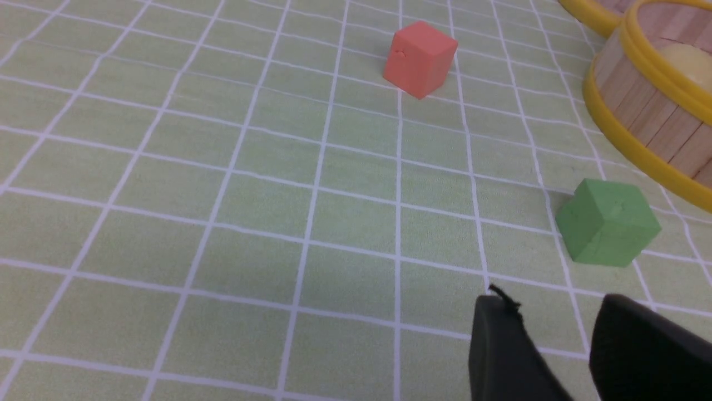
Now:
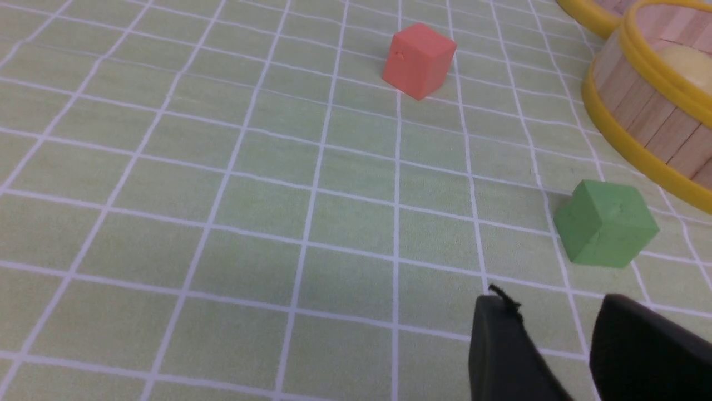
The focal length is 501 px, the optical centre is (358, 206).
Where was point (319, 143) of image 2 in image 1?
[320, 142]
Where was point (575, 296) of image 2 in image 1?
[577, 295]
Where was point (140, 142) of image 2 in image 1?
[141, 141]
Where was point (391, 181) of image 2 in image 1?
[393, 179]
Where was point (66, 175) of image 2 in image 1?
[67, 173]
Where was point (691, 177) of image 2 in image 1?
[692, 176]
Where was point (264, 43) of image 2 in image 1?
[265, 42]
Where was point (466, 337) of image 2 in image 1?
[467, 337]
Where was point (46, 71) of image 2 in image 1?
[47, 69]
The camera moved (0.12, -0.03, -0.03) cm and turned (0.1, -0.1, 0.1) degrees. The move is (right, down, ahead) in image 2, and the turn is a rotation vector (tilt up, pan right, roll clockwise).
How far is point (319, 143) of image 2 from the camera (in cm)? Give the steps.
Same point in image 1: (320, 142)
Lens distortion: small
With the camera's turn undone = (320, 142) rotated by (-0.1, 0.1, -0.1) degrees = (321, 143)
Disparity in x = 321 - 319 = 2 px, too small to triangulate
Depth by eye ~ 30.9 cm
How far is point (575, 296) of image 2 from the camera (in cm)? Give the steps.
Same point in image 1: (577, 295)
Lens distortion: small
With the camera's turn undone = (577, 295) rotated by (-0.1, 0.1, -0.1) degrees = (578, 296)
Disparity in x = 578 - 575 = 3 px, too small to triangulate
Depth by eye ~ 26.9 cm
